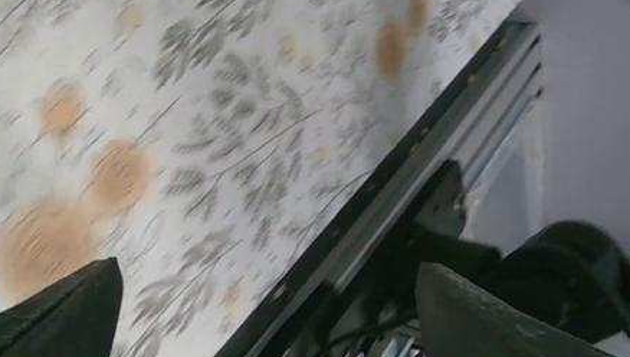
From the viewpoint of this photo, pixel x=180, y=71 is 10.6 inches away.
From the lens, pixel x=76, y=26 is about 8.9 inches away.
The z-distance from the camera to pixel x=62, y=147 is 8.9 inches.
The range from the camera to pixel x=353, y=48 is 14.8 inches.
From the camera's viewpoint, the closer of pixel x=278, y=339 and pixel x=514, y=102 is pixel x=278, y=339.
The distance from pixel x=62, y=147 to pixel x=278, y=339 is 7.3 inches.
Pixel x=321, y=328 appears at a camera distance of 15.2 inches.
